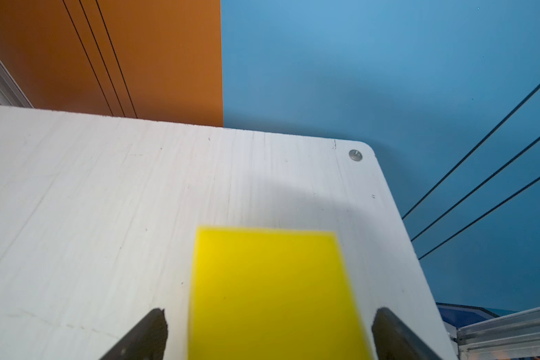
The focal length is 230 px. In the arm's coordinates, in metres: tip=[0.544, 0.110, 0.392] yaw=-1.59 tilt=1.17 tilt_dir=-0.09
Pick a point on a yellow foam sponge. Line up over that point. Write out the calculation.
Yellow foam sponge: pixel (277, 339)
Going straight down, the gripper lands at: (275, 322)
Error right in the image ~ 0.000 m
Error up in the image ~ -0.007 m
Image right, in the arm's axes = (cos(yaw), sin(yaw)) = (cos(-1.59), sin(-1.59)) = (-0.019, -1.000)
Image up, in the arm's axes = (-sin(yaw), cos(yaw)) = (1.000, -0.019)
Move = error right * image right + error up * image up = 0.000 * (-0.019, -1.000) + (-0.007) * (1.000, -0.019) = (-0.007, 0.000) m
Goal = tip + move = (0.544, 0.110) + (-0.007, 0.000) = (0.537, 0.110) m
Distance to move = sqrt((-0.007)**2 + 0.000**2) = 0.007 m
Lined up before moving (within 0.02 m)? 0.007 < 0.02, so yes
